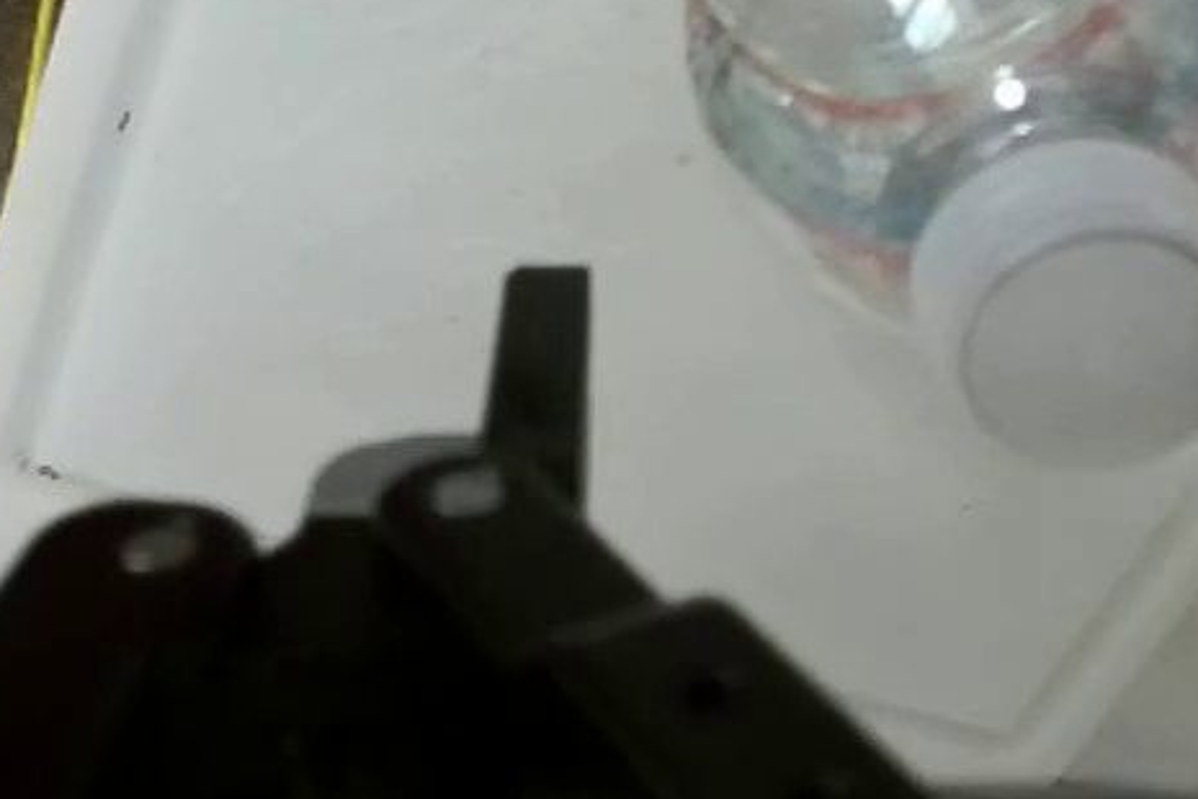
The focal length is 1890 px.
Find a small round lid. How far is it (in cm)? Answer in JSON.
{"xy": [1073, 266], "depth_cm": 15.4}
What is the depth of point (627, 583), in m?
0.112
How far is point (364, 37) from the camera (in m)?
0.364
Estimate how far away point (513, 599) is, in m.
0.109
